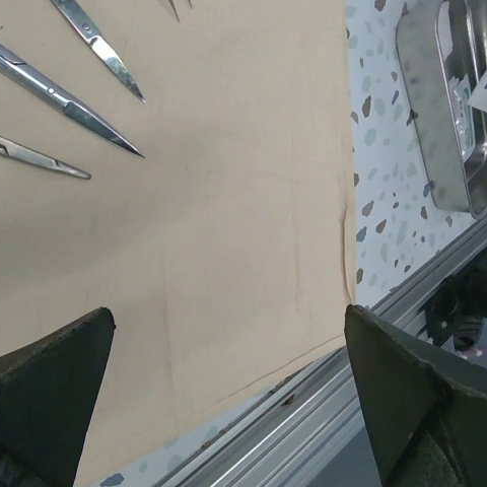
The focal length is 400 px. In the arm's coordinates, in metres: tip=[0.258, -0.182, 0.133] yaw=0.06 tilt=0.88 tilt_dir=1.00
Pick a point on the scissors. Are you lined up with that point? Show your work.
Scissors: pixel (2, 146)
Spot straight below the gripper: (123, 259)
Offset right in the picture ≈ -0.059 m
Offset up in the picture ≈ 0.065 m
Picture right, in the arm's axes = (cos(yaw), sin(yaw)) = (cos(0.06), sin(0.06)) = (0.998, 0.060)
Picture up, in the arm's axes = (-sin(yaw), cos(yaw)) = (-0.060, 0.998)
Move = offset right × picture right + offset up × picture up = -0.059 × (0.998, 0.060) + 0.065 × (-0.060, 0.998) = (-0.063, 0.061) m
Target = tip + move = (0.258, -0.182) + (-0.063, 0.061) = (0.195, -0.121) m
Length of the move = √((-0.063)² + 0.061²) = 0.088 m
Lined up (within 0.02 m)? 0.088 ≥ 0.02, so no
